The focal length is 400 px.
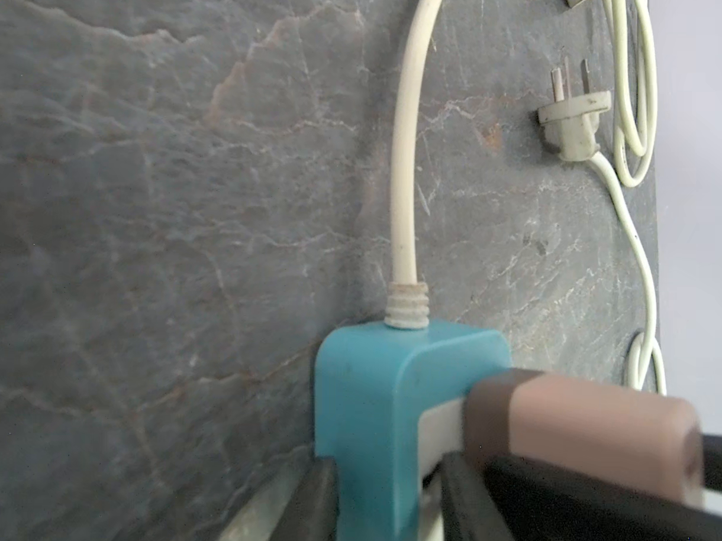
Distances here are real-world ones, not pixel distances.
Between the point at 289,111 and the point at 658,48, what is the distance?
1.609ft

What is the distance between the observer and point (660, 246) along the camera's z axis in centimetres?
40.8

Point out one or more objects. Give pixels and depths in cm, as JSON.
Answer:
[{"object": "pink plug", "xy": [587, 431], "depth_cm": 7.9}]

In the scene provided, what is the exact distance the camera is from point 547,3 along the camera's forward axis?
0.212m

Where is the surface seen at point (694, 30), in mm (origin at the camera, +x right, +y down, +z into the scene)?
(347, -233, 386)

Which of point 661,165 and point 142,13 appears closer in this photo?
point 142,13

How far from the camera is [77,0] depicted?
0.253ft

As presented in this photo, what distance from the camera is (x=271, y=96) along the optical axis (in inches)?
4.07

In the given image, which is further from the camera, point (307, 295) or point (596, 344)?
point (596, 344)

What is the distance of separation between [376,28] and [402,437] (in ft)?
0.376

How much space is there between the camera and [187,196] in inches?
3.57

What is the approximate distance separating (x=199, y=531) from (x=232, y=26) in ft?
0.360

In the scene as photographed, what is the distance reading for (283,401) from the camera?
10.7 centimetres

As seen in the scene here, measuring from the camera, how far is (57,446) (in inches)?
3.04

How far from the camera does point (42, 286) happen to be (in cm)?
7.5

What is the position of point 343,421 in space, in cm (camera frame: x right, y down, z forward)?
(-0.4, 3.4, 9.9)

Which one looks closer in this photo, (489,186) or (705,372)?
(489,186)

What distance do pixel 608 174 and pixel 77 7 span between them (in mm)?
287
